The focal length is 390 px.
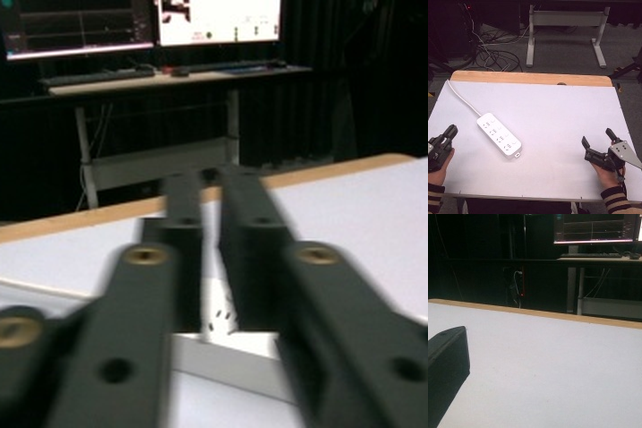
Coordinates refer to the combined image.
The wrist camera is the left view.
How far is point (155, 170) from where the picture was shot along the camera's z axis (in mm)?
2001

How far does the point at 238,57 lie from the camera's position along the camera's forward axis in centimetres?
202.9

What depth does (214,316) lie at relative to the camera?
0.838 ft

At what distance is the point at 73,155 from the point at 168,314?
2.117 m

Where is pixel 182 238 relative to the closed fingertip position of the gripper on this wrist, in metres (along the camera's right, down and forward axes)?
(-0.007, -0.001, -0.027)

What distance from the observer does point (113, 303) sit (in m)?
0.063

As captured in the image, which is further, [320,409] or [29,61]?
[29,61]

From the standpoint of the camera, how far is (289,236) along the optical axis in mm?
86

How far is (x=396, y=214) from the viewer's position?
47.4 centimetres

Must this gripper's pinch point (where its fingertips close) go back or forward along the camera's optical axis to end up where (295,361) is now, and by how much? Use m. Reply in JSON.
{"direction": "back", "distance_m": 0.037}

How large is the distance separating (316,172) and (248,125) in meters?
1.971

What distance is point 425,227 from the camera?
444mm

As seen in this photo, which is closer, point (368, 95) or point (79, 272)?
point (79, 272)

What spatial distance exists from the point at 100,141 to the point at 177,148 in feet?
1.818

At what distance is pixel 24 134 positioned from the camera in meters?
1.919

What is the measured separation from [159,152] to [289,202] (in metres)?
1.540

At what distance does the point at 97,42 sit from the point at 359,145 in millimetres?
1156

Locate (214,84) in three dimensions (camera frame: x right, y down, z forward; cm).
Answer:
(0.0, -39.5, 118.5)

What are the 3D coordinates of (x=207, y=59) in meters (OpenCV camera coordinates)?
(-0.036, -0.791, 1.980)

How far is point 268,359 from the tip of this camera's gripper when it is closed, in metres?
0.137

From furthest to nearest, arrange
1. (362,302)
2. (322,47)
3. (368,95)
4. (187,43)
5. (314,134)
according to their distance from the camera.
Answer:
(314,134) → (322,47) → (187,43) → (368,95) → (362,302)

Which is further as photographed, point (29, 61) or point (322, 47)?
point (322, 47)

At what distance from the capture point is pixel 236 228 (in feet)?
0.289

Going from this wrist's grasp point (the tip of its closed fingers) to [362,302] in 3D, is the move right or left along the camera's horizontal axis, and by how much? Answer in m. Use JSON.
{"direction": "right", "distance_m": 0.024}

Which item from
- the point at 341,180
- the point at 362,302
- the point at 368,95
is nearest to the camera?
the point at 362,302

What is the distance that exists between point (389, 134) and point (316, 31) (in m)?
1.310

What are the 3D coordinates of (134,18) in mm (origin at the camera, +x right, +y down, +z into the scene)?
(-350, -857, 1660)
